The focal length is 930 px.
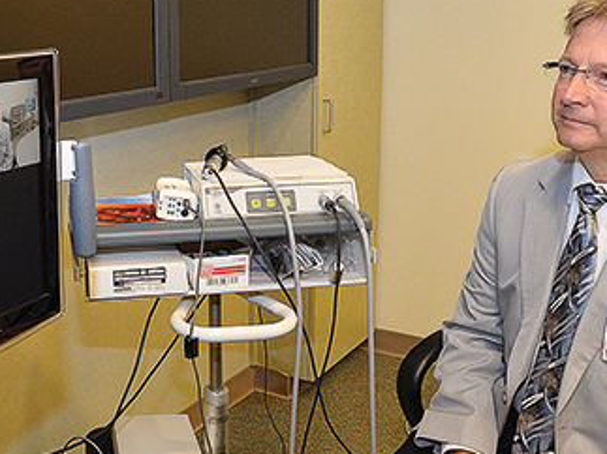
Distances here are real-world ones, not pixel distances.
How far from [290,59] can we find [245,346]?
1062mm

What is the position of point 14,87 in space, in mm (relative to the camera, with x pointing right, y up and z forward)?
(-438, 213, 1370)

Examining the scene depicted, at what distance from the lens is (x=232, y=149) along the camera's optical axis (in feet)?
10.4

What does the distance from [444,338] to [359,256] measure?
13.8 inches

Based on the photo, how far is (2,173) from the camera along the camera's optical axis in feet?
4.52

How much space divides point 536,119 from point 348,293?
902 millimetres

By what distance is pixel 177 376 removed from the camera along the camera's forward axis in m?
2.98

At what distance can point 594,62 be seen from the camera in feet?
5.87

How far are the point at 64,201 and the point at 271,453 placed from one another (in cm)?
115

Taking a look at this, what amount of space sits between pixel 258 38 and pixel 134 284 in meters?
1.25

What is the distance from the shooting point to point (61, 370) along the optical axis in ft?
7.98

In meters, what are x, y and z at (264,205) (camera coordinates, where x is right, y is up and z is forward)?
(-0.08, 0.04, 1.73)

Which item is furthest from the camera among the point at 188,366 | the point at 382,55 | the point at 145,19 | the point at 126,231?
the point at 382,55

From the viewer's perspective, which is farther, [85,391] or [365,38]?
[365,38]

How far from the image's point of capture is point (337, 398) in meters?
3.36

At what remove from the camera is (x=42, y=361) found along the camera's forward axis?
2344 millimetres

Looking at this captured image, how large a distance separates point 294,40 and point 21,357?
1327 mm

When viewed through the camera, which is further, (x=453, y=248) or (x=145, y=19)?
(x=453, y=248)

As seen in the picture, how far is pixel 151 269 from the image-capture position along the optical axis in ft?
5.46

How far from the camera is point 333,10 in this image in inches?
127

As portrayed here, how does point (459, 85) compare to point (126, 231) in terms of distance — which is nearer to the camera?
point (126, 231)

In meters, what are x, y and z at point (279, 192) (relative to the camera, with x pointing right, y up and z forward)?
(-0.05, 0.06, 1.72)

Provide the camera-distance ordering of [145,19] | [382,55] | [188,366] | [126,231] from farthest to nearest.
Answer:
[382,55]
[188,366]
[145,19]
[126,231]
